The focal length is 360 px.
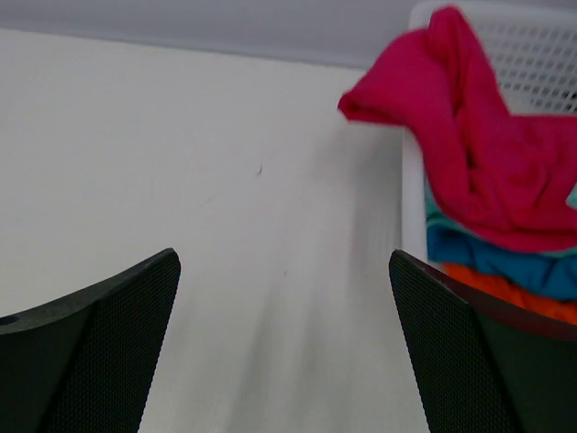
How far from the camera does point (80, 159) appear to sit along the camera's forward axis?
0.39m

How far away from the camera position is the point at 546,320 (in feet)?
0.26

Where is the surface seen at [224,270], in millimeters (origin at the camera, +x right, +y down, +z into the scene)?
(-55, 46, 310)

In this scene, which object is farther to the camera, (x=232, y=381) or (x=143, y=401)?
(x=232, y=381)

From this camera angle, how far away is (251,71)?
476 millimetres

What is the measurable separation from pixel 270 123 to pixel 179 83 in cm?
14.5

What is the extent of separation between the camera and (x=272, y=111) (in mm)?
428

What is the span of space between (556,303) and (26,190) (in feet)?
1.55

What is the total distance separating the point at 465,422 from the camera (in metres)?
0.09

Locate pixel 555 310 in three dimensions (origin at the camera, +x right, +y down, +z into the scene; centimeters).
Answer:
(17.8, 6.3, 23.7)

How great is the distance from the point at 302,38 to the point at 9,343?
0.50m

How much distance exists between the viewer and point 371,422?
0.24 metres

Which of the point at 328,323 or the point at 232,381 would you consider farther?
the point at 328,323

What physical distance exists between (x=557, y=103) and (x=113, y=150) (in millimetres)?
500

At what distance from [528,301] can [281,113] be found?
1.015ft

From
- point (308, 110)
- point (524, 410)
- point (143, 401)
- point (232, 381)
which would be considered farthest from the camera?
point (308, 110)

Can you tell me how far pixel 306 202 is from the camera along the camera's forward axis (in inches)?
13.80

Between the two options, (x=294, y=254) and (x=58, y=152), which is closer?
(x=294, y=254)

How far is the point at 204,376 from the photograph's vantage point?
262mm

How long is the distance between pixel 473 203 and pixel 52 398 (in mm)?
233

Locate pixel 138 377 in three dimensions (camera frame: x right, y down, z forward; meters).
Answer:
(-0.048, 0.051, 0.113)

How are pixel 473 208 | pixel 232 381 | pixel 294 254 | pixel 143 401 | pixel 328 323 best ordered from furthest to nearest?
1. pixel 294 254
2. pixel 328 323
3. pixel 232 381
4. pixel 473 208
5. pixel 143 401

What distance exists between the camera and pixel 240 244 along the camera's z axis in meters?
0.32
